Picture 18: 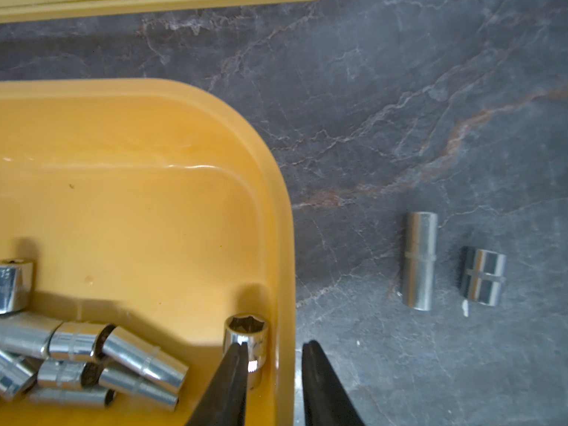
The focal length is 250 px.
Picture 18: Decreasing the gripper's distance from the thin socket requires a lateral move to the right.
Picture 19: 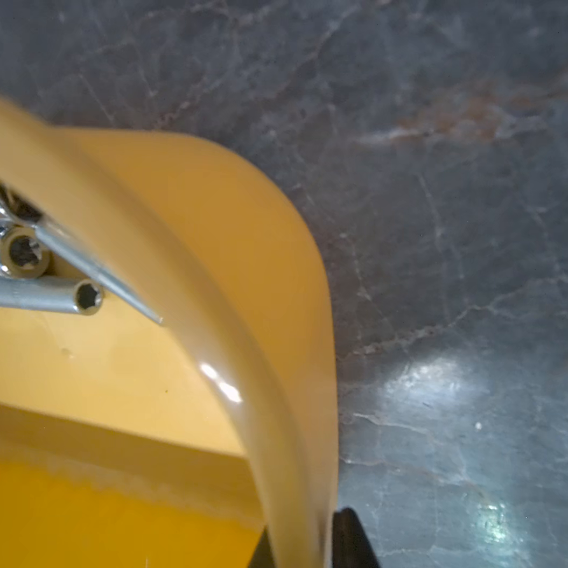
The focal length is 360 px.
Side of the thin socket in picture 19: left.
